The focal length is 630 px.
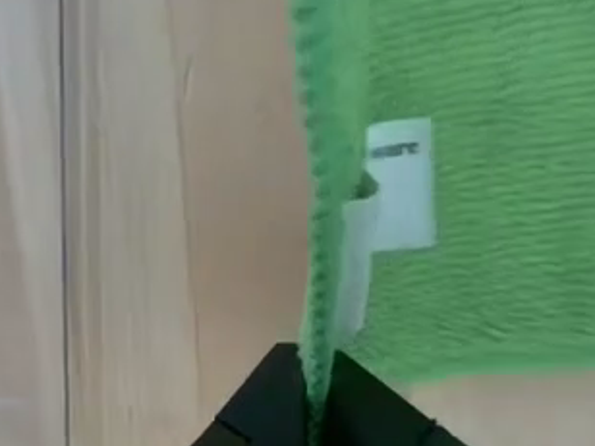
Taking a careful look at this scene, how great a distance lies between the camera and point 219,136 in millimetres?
137

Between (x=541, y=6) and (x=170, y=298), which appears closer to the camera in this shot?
(x=541, y=6)

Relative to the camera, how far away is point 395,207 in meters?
0.125

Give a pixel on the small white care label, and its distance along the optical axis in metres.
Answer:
(395, 182), 0.124 metres

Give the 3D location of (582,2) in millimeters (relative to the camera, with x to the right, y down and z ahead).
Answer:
(50, -39, 117)

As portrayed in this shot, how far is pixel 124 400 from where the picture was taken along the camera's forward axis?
0.149 m

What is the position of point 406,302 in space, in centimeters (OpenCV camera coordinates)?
(2.2, 1.6, 12.7)

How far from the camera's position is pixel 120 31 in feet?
0.458

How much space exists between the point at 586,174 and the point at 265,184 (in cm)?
6.2

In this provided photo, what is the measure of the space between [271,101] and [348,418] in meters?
0.076

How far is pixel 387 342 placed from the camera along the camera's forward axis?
0.128m

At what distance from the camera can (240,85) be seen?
0.135m

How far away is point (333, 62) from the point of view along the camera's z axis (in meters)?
0.125

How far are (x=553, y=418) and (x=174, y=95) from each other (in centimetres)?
10.4

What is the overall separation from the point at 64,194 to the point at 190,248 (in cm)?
3.4

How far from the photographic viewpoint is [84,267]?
14.8 centimetres

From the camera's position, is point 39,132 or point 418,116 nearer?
point 418,116
